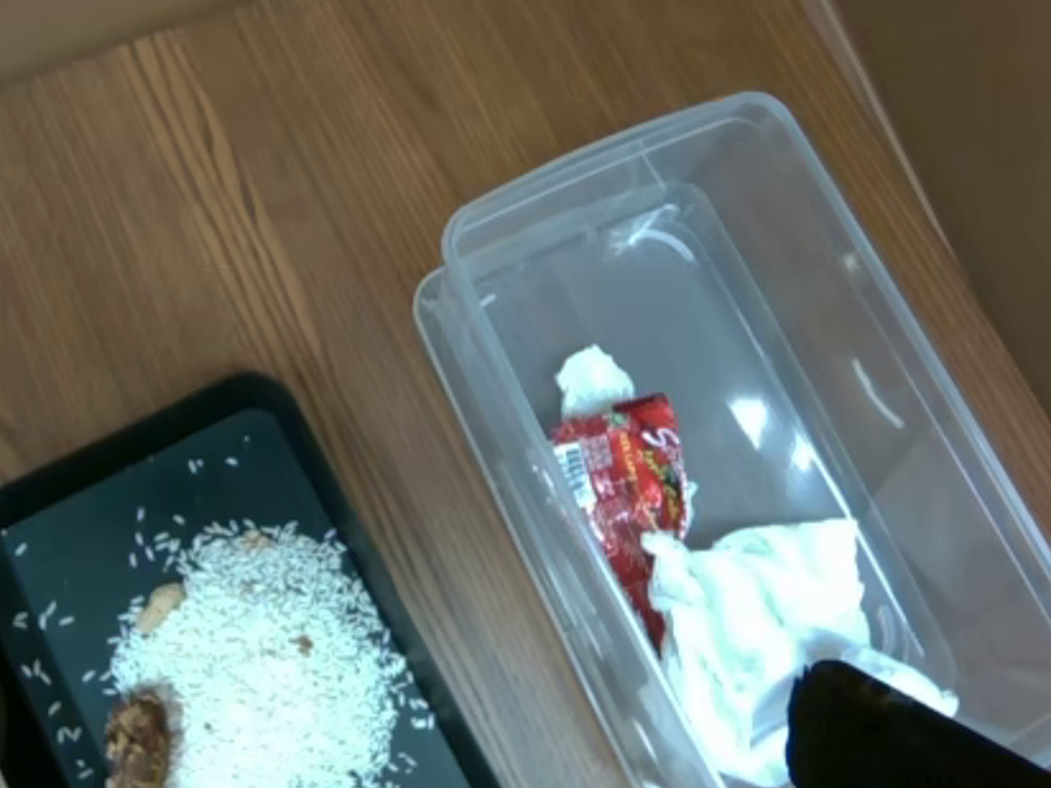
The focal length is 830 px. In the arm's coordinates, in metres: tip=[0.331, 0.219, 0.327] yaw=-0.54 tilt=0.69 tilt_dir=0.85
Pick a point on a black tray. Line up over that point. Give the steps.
Black tray: pixel (31, 549)
Spot straight below the gripper: (303, 612)
Error right in the image ≈ -0.132 m
Error up in the image ≈ 0.029 m
Image right, in the arm's axes = (cos(yaw), sin(yaw)) = (cos(-0.54), sin(-0.54)) = (0.858, -0.514)
Image up, in the arm's axes = (-sin(yaw), cos(yaw)) = (0.514, 0.858)
Move = error right * image right + error up * image up = -0.132 * (0.858, -0.514) + 0.029 * (0.514, 0.858) = (-0.098, 0.093) m
New position = tip + move = (0.331, 0.219) + (-0.098, 0.093) = (0.233, 0.312) m
Distance to move = sqrt((-0.098)^2 + 0.093^2) = 0.135 m
Lined up before moving (within 0.02 m)? 0.135 >= 0.02, so no
